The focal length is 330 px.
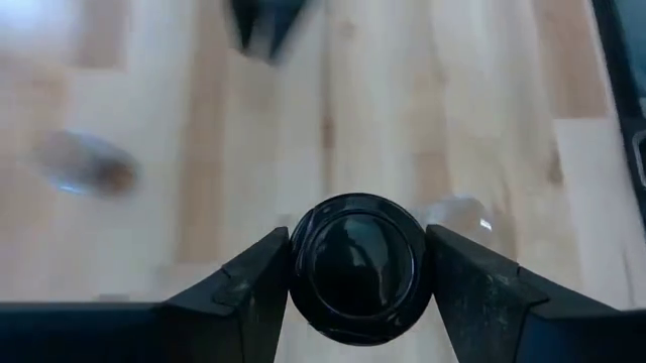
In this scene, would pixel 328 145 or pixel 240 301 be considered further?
pixel 328 145

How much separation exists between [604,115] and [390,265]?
283 mm

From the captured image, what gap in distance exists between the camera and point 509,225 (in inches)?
9.66

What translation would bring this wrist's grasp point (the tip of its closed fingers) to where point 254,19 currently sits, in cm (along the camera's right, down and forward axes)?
(-4.9, -11.0, 7.0)

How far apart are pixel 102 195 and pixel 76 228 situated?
0.030 meters

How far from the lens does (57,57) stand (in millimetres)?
270

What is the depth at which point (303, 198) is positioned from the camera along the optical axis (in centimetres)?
24.8

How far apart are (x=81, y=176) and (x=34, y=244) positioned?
5.8cm

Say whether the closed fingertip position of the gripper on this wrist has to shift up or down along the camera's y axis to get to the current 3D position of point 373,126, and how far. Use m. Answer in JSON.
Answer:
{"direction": "up", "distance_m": 0.065}

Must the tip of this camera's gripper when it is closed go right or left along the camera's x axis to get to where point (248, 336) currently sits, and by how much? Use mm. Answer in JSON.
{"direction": "left", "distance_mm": 25}

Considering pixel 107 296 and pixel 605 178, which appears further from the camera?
pixel 605 178

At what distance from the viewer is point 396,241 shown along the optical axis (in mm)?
93

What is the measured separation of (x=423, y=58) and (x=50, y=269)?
0.330 m

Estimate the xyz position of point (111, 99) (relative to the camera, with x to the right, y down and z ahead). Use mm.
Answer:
(-173, -69, 263)

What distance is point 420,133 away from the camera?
260mm

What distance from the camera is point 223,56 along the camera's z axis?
27.2cm

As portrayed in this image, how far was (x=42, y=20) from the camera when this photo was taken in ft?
0.910

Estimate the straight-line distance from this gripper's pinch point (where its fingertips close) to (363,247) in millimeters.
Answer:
17

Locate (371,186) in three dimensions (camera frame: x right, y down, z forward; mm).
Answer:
(36, 1, 251)

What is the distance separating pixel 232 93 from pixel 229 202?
0.294 feet

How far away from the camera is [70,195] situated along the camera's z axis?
0.808ft

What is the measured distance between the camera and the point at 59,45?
0.894ft

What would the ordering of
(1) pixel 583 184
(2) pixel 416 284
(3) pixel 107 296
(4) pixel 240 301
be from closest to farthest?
(4) pixel 240 301 < (2) pixel 416 284 < (3) pixel 107 296 < (1) pixel 583 184

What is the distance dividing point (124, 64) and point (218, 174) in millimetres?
128

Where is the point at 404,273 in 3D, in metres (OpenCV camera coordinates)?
(0.022, 0.025, 0.091)

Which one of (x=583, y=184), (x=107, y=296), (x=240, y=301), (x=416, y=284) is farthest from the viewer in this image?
(x=583, y=184)

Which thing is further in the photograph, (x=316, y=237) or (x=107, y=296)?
(x=107, y=296)
